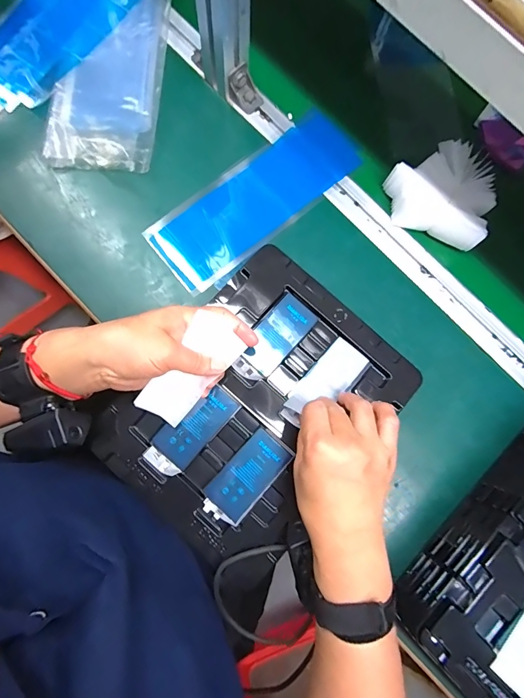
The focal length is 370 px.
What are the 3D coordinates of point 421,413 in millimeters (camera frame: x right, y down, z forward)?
(178, 72, 410)

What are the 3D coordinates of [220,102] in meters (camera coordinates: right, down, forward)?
(-0.053, -0.319, 0.475)

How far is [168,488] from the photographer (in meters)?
0.36

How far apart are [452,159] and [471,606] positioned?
44.4cm

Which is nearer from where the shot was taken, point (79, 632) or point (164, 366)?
point (79, 632)

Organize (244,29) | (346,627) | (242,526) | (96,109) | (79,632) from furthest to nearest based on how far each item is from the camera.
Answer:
1. (96,109)
2. (244,29)
3. (242,526)
4. (346,627)
5. (79,632)

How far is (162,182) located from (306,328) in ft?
0.80

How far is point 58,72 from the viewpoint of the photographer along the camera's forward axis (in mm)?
444

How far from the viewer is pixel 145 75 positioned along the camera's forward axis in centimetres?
44.2

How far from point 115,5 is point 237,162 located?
0.24m

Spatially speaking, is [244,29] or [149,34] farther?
[149,34]

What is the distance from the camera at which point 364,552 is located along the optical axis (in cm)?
27.3

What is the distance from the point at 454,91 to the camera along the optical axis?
1.552 ft

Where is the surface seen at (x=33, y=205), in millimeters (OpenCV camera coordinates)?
(-267, -168, 429)

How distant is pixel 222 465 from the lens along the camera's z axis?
365 mm

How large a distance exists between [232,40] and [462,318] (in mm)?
404

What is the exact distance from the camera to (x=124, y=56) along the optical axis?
0.44 metres

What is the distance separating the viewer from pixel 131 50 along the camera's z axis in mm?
441

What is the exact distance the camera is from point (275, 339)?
38.1 centimetres

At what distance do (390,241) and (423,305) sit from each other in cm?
8.9

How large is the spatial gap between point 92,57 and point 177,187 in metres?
0.19

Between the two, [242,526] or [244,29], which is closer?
[242,526]

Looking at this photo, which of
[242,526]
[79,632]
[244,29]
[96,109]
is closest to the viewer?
[79,632]
